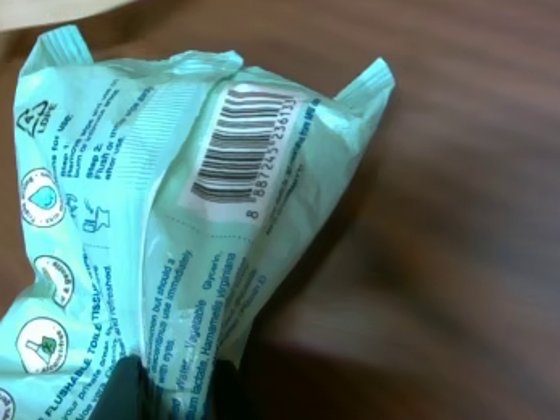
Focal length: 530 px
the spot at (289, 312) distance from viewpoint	118 mm.
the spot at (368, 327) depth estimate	114 mm.
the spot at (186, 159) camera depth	89 mm.
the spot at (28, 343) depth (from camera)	101 mm.
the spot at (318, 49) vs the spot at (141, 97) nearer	The spot at (141, 97).
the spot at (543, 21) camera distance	114 mm.
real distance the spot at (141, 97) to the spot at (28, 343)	55 mm.
